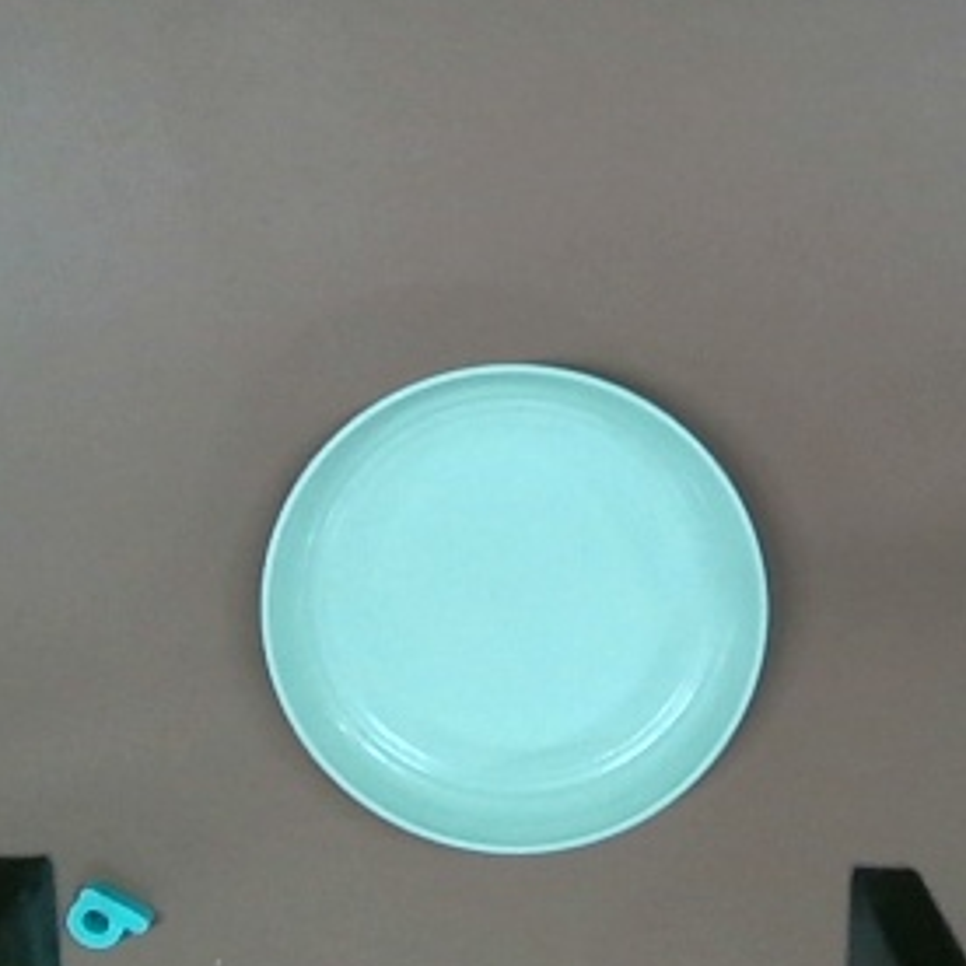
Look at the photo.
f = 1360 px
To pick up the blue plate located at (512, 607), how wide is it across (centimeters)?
19.7

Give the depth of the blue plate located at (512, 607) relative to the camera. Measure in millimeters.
551

